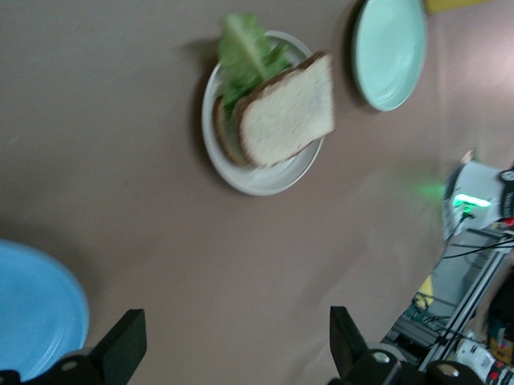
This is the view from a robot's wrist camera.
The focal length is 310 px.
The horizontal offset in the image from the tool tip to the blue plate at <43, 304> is 19.7 cm to the left.
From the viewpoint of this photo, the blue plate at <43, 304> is 29.6 cm away.
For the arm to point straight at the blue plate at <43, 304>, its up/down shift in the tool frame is 5.3 cm down.
